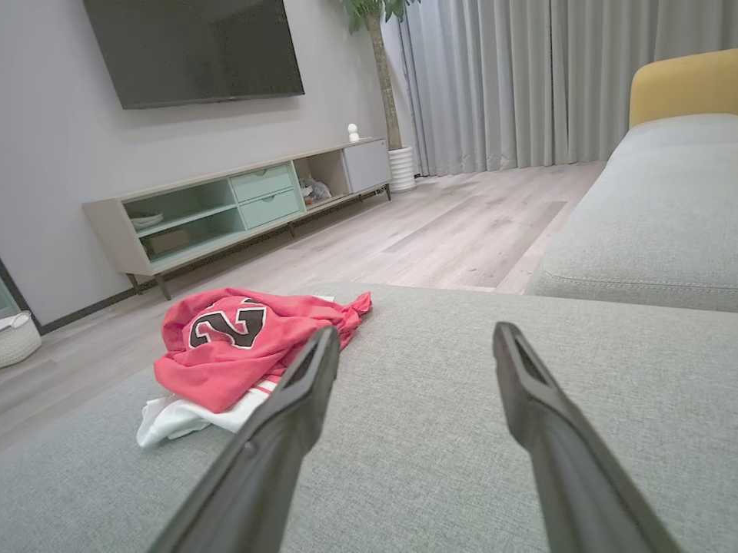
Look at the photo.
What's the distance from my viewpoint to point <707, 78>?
188.4 cm
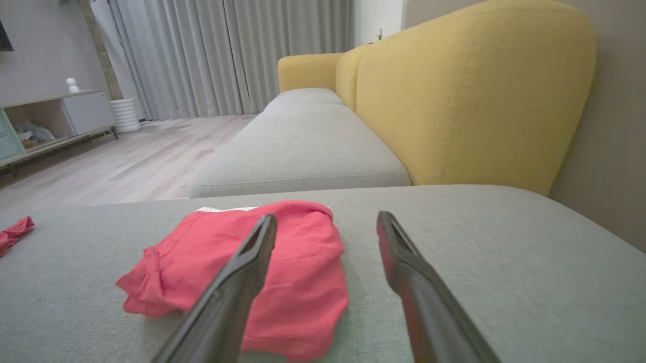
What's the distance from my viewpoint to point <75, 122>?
205.2 cm
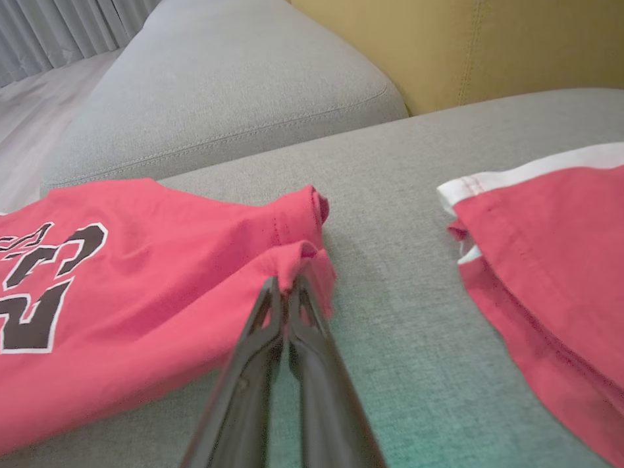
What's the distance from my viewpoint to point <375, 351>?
13.7 cm
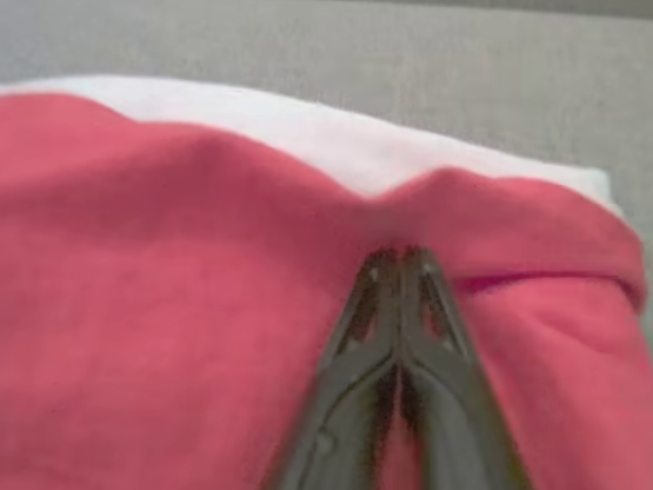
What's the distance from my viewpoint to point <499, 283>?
10.3 cm
